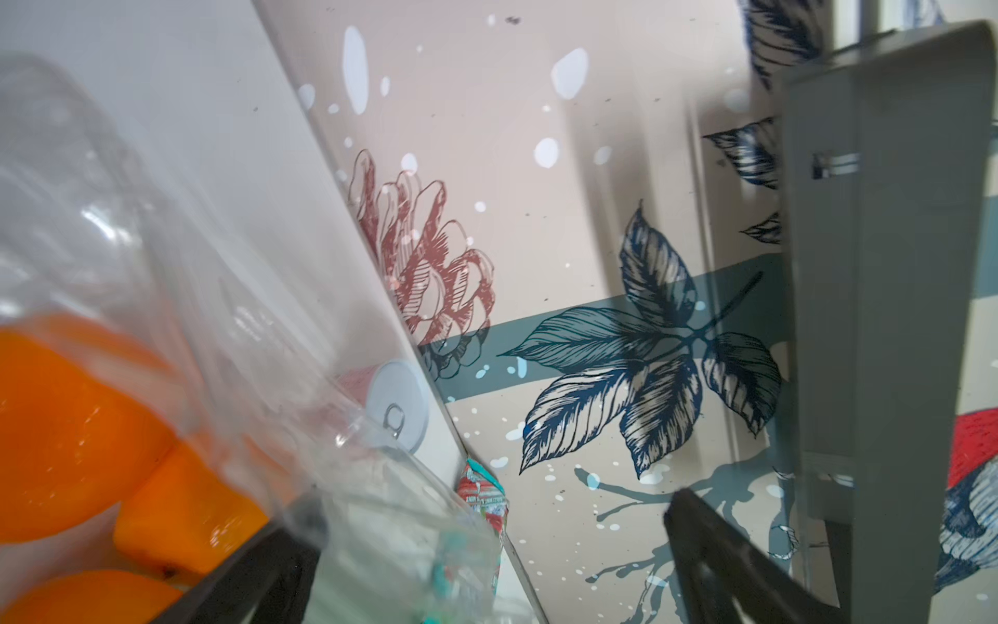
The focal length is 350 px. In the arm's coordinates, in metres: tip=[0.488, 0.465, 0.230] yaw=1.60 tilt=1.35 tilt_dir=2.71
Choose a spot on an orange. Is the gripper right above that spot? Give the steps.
Orange: at (102, 596)
Where the gripper would land: (181, 524)
Gap right in the image: about -0.018 m
Gap up in the image: about -0.023 m
Image right, in the arm's axes = (cos(yaw), sin(yaw)) = (cos(1.60), sin(1.60)) = (-0.029, 1.000)
Image up, in the arm's axes = (-sin(yaw), cos(yaw)) = (-1.000, -0.029)
Move = gap right * image right + gap up * image up = -0.018 * (-0.029, 1.000) + (-0.023) * (-1.000, -0.029) = (0.024, -0.017) m
New position = tip + move = (0.488, 0.465) + (0.024, -0.017) = (0.512, 0.448) m
Length of the move = sqrt(0.024^2 + (-0.017)^2) = 0.029 m
Lined up (within 0.02 m)? 0.029 >= 0.02, so no
